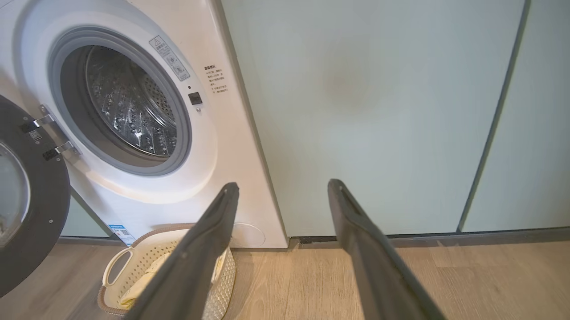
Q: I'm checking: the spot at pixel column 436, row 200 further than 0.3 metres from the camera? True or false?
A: True
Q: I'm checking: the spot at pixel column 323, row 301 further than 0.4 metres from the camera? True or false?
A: True
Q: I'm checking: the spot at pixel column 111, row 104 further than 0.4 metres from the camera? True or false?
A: True
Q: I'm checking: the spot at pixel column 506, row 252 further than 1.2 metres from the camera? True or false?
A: False
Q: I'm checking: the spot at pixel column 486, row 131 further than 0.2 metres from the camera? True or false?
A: True
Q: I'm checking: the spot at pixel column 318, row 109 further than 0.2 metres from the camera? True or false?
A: True
